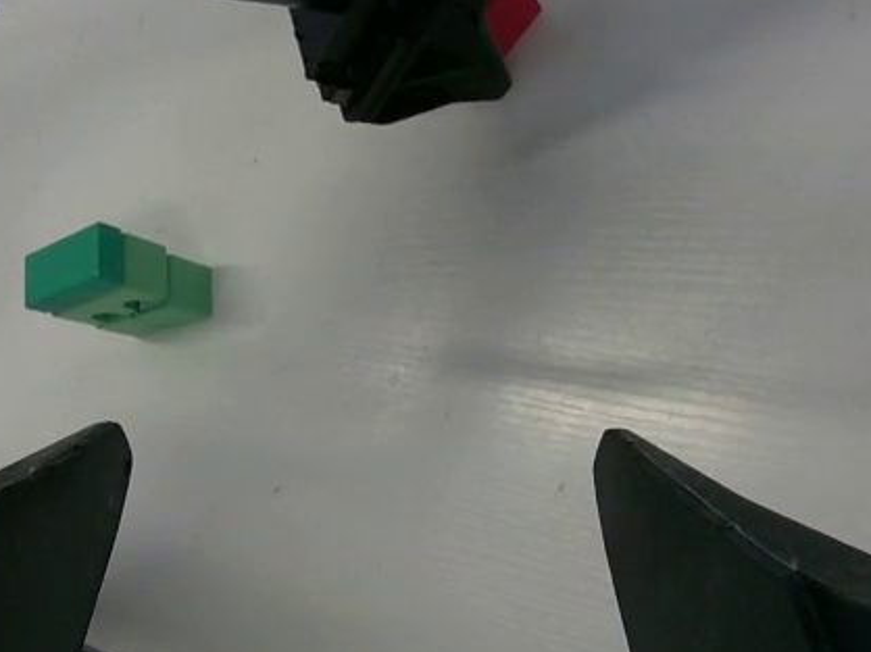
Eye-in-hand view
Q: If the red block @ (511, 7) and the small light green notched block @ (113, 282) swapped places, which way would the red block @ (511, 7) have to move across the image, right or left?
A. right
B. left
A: B
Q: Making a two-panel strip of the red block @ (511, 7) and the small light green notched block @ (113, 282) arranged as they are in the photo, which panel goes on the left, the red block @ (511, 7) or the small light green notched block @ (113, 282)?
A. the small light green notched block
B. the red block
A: A
